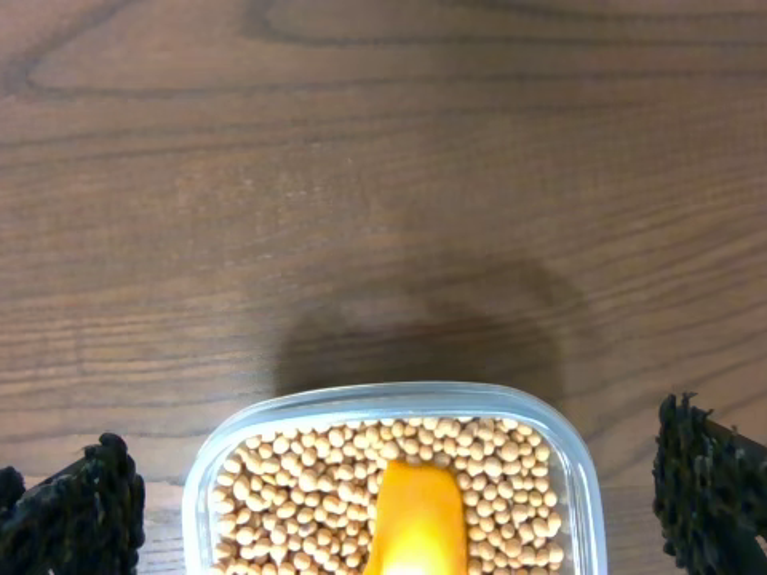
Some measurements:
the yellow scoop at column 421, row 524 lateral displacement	Right by 0.6 in
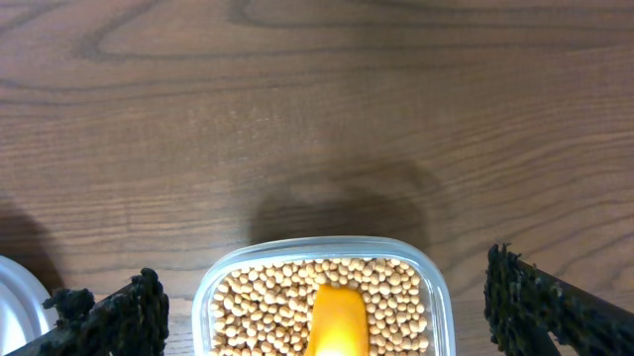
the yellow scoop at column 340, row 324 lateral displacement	Right by 0.6 in
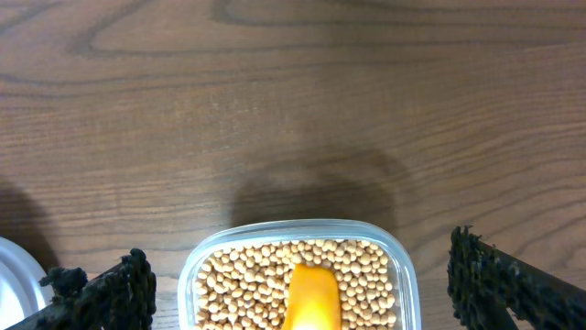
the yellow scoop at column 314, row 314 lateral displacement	Right by 0.6 in
